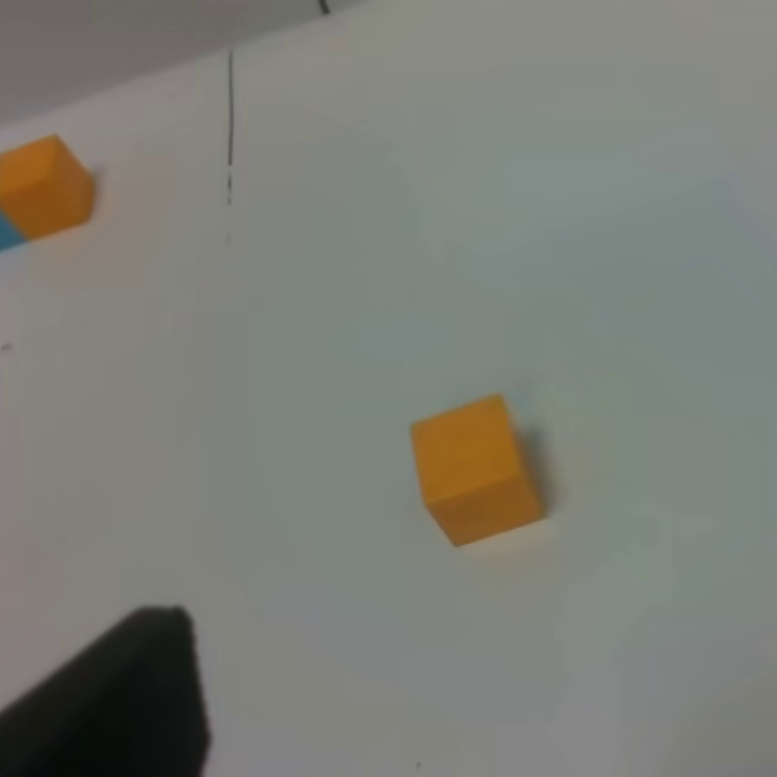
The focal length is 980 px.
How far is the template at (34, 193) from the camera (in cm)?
57.5
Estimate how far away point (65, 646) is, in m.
0.416
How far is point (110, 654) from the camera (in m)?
0.102
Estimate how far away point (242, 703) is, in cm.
38.7
